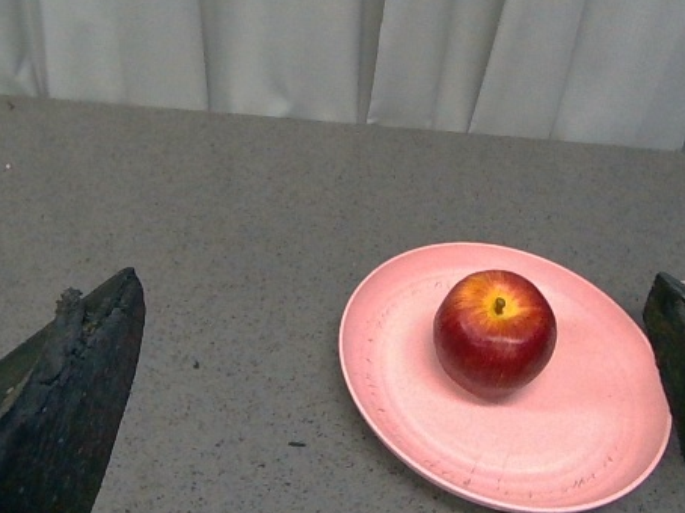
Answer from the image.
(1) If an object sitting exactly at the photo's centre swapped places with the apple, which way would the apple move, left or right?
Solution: Left.
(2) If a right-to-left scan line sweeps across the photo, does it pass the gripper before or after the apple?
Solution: After.
